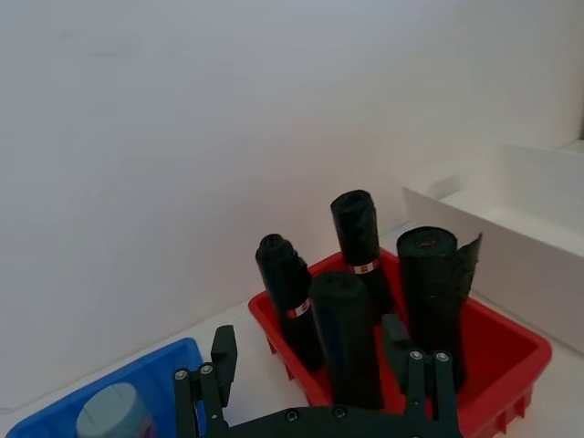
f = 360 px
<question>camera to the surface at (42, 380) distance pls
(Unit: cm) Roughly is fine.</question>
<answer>44</answer>
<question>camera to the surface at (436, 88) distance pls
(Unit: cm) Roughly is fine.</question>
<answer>56</answer>
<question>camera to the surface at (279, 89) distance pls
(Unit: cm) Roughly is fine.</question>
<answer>46</answer>
